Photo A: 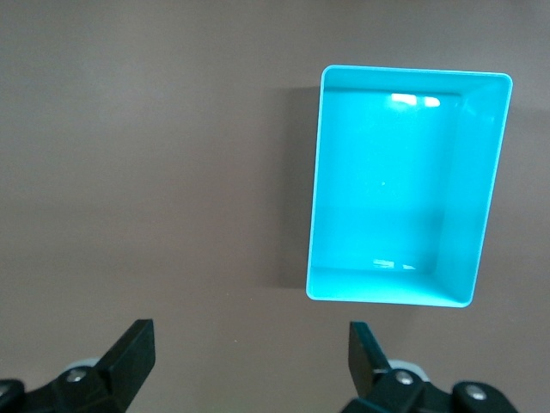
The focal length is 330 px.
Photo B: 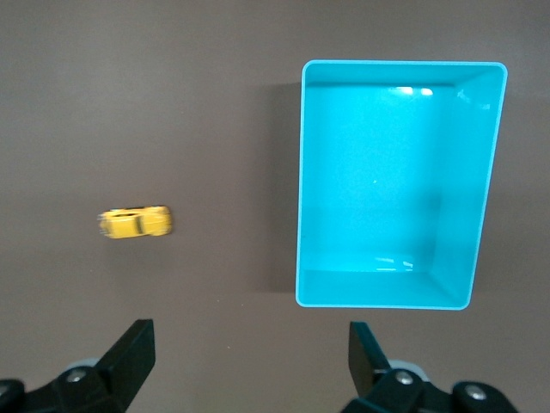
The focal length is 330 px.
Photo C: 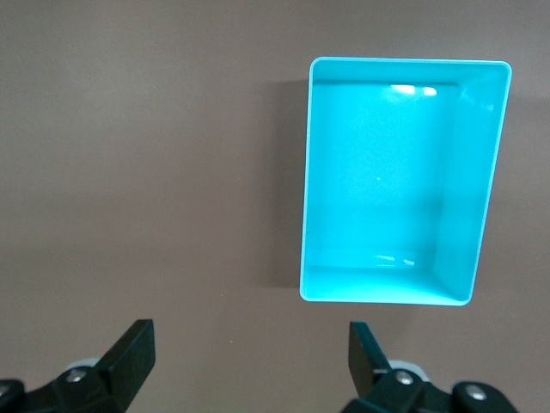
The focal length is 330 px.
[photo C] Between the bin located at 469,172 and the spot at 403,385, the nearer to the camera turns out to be the spot at 403,385.
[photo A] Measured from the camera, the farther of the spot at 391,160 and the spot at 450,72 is the spot at 391,160.
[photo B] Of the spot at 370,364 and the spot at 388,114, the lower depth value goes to the spot at 370,364.
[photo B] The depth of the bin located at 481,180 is seventeen inches.
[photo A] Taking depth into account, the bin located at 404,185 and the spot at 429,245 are four inches apart.
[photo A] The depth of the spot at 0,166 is twenty-two inches.
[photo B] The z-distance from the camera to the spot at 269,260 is twenty-two inches.
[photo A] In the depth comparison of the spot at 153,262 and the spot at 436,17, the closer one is the spot at 436,17.
